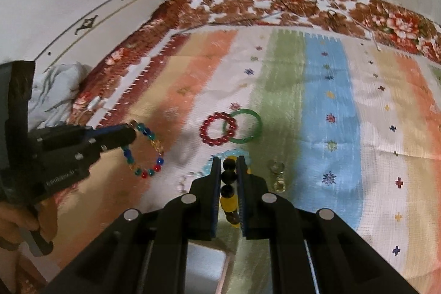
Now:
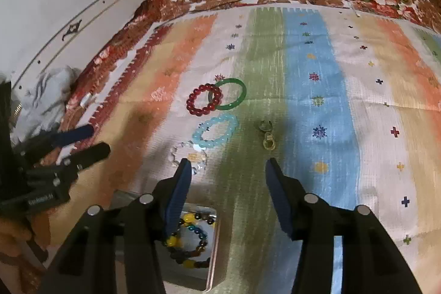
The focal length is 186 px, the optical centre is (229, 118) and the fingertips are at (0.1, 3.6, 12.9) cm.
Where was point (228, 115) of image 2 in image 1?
[241, 150]
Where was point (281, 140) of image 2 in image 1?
[291, 183]
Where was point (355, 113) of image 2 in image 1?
[365, 162]
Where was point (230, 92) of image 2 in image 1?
[245, 124]
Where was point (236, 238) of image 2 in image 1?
[237, 272]
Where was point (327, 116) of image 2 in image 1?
[338, 163]
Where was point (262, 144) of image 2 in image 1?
[273, 186]
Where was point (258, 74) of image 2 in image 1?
[275, 108]
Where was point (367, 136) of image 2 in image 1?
[372, 186]
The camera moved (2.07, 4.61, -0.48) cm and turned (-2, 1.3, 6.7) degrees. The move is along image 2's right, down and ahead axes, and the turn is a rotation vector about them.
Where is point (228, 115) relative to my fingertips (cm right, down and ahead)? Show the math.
In image 1: (241, 150)
Lens distortion: small
Without the rotation = (241, 150) rotated by (2, -1.3, -6.7) degrees = (240, 142)
Parallax in y = 142 - 115 = 27 px
Pixels from centre = 142 - 118 = 24 px
Depth = (focal length * move down - pixels from centre * move ahead) / parallax = (186 * 4.61 - 24 * (-0.48)) / 27 = (857.46 - (-11.52)) / 27 = 868.98 / 27 = 32.2 cm
Right of the camera = (x - centre x) * depth / focal length = (228 - 229) * 32.2 / 186 = -0.2 cm
Down from the camera = (y - centre y) * depth / focal length = (115 - 118) * 32.2 / 186 = -0.5 cm
From the fingertips = (right, down, depth) - fingertips = (-0.2, -0.5, 32.2) - (0.1, 3.6, 12.9) = (-0.3, -4.1, 19.3) cm
Between the fingers? no
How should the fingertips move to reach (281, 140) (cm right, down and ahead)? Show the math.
In image 1: (291, 183)
Lens distortion: too large to triangulate
Depth by eye ~ 26.7 cm
Right of the camera = (x - centre x) * depth / focal length = (281 - 229) * 26.7 / 186 = 7.5 cm
Down from the camera = (y - centre y) * depth / focal length = (140 - 118) * 26.7 / 186 = 3.2 cm
From the fingertips = (right, down, depth) - fingertips = (7.5, 3.2, 26.7) - (0.1, 3.6, 12.9) = (7.4, -0.4, 13.8) cm
Between the fingers? no
